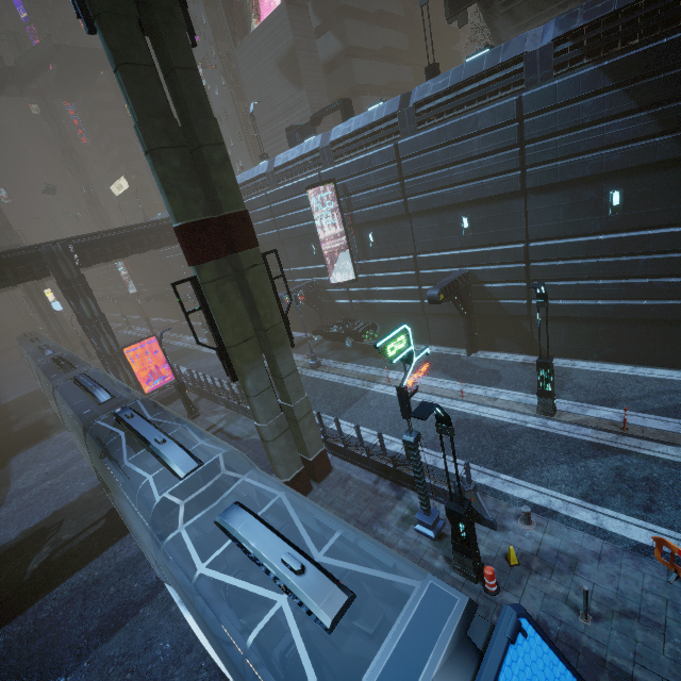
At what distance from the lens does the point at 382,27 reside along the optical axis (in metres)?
36.0

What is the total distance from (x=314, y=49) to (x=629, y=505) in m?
41.9

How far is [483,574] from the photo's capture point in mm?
8953

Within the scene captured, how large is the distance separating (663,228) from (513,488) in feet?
37.1

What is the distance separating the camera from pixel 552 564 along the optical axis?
8.76m

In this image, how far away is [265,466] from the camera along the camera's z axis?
49.6ft

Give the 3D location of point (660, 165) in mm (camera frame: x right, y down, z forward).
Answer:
(11423, -6253, 12164)

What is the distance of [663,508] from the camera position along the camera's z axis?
936 cm

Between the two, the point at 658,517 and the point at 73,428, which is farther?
the point at 73,428

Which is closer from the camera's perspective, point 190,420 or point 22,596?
point 22,596

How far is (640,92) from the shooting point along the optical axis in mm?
11602

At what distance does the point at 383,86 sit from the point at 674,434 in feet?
132

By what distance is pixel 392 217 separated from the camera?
2000cm

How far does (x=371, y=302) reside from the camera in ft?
78.1

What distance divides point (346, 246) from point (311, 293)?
4.77 metres

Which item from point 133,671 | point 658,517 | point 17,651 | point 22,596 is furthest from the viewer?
point 22,596

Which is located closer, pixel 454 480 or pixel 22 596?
pixel 454 480

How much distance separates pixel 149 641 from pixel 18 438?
26455 mm

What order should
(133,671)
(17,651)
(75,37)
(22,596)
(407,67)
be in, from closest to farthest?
(133,671) → (17,651) → (22,596) → (407,67) → (75,37)

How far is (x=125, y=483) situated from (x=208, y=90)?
169ft

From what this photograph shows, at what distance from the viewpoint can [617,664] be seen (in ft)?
22.4

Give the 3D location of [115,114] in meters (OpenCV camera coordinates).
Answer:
(-43.29, -43.50, 65.50)

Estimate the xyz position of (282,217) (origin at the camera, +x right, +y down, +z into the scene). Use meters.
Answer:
(-4.45, -9.43, 26.12)
